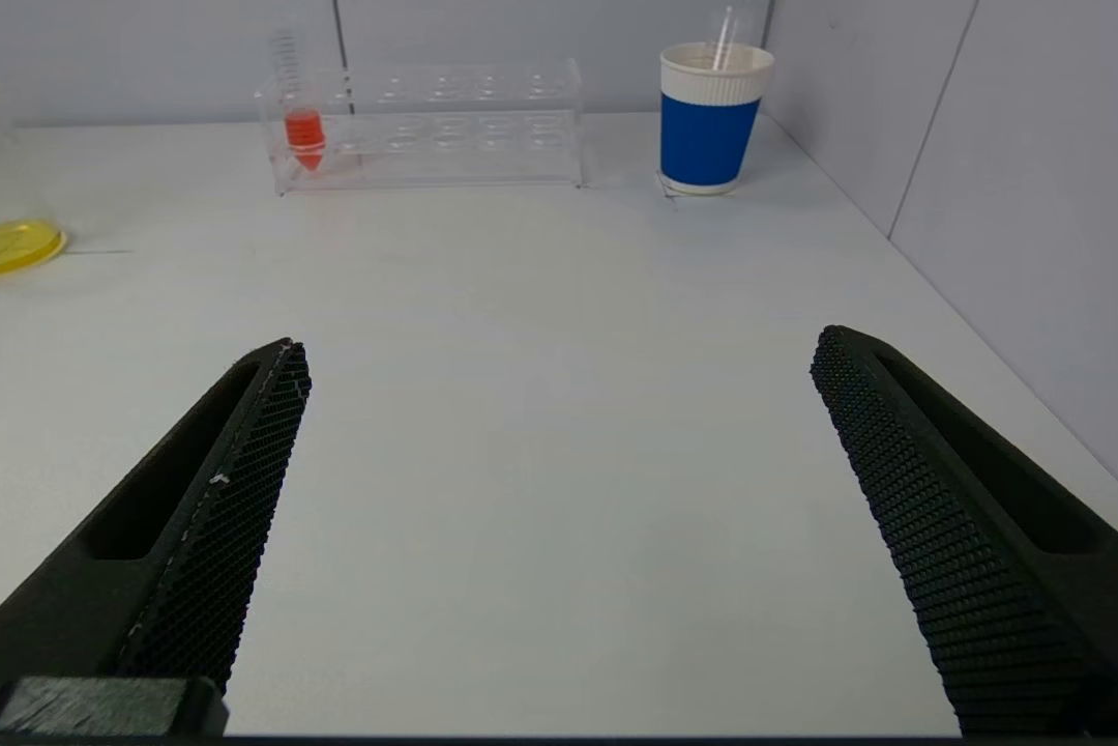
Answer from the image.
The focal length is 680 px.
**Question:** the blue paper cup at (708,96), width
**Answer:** 0.063 m.

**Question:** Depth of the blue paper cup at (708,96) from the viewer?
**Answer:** 0.450 m.

